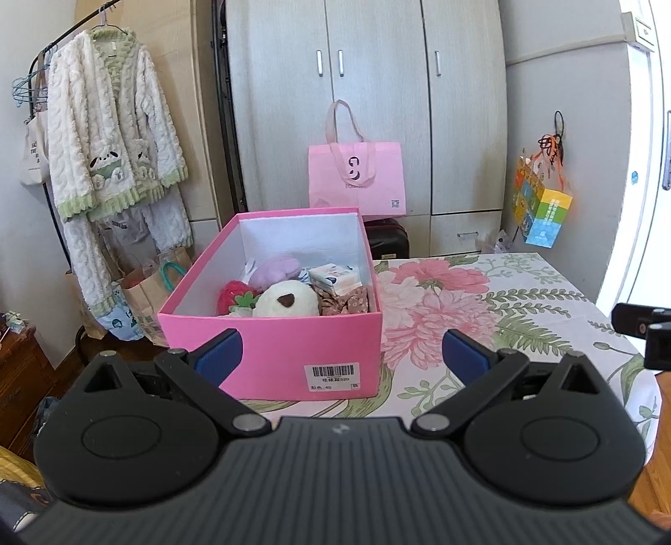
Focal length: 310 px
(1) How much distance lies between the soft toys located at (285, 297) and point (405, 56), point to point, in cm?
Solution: around 101.8 cm
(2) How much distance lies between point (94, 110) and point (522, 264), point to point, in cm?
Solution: around 118.2 cm
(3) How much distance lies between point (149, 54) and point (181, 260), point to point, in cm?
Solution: around 84.0 cm
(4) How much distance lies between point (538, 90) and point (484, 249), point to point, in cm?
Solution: around 70.8 cm
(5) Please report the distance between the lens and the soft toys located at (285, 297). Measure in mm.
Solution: around 318 mm
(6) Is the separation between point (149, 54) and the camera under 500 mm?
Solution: no
